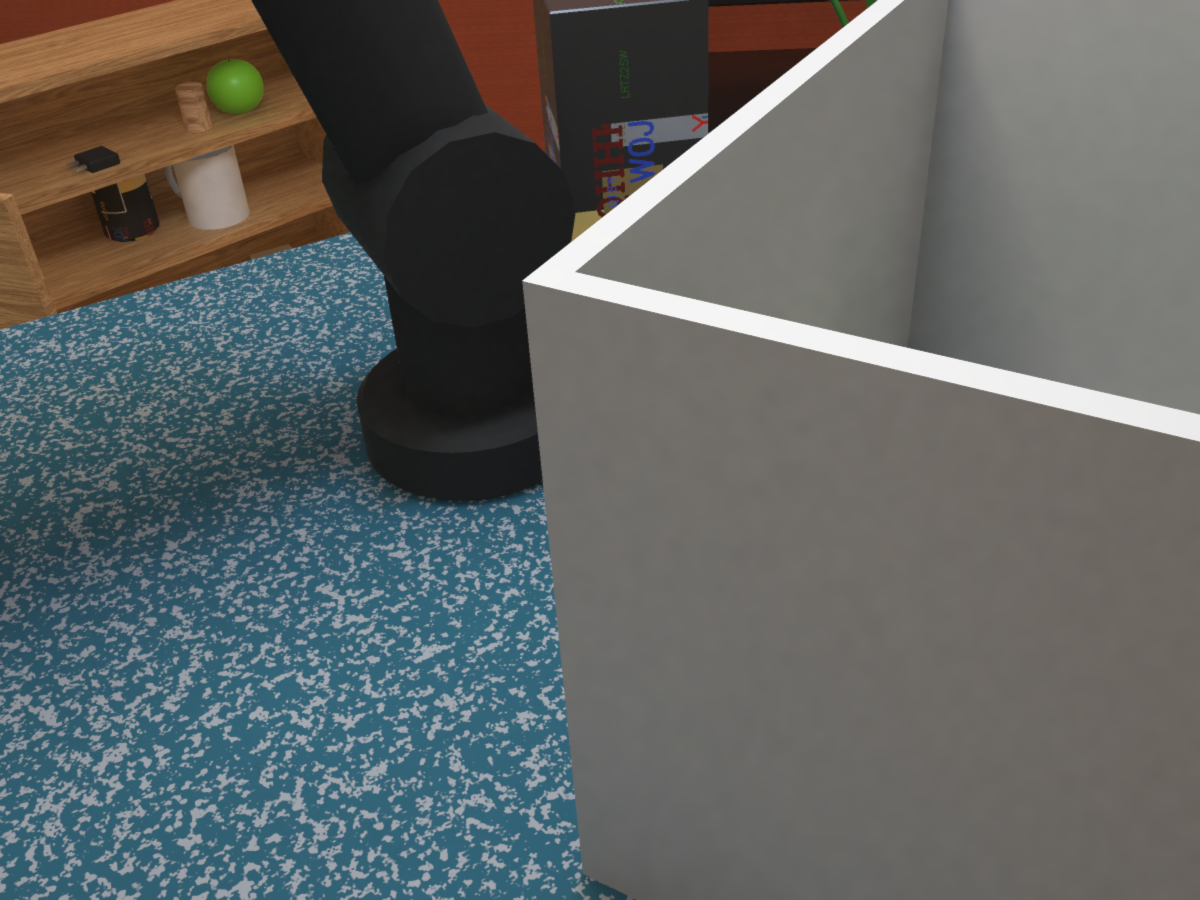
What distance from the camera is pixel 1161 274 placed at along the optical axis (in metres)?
0.480

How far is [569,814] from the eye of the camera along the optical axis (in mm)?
409

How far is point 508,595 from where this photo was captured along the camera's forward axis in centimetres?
50.1

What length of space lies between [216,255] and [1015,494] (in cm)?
183.9

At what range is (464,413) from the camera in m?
0.550

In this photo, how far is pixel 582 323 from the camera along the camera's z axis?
25.9cm

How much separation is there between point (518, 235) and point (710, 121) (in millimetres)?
1444

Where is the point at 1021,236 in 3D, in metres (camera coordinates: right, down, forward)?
(0.179, -0.091, 0.502)

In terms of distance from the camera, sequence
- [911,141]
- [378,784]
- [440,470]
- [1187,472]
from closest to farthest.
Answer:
[1187,472] → [378,784] → [911,141] → [440,470]

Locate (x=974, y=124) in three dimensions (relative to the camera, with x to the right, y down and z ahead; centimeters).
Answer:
(15.4, -13.4, 48.6)

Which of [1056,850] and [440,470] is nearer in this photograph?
[1056,850]

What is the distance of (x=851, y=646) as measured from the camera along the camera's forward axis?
27.0 cm

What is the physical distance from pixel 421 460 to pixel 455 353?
0.171 ft

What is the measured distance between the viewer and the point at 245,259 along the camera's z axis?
1933 millimetres

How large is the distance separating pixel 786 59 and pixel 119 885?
1.940 metres

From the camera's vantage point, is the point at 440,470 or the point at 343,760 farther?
the point at 440,470

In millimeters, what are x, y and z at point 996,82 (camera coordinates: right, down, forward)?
(159, -147, 473)

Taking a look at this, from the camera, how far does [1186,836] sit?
249 millimetres

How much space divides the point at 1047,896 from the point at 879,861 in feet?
0.140

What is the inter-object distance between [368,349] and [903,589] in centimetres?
47.2

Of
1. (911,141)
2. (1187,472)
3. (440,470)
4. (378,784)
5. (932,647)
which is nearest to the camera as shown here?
(1187,472)

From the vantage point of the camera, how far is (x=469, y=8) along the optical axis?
2.749m

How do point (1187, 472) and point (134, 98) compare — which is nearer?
point (1187, 472)
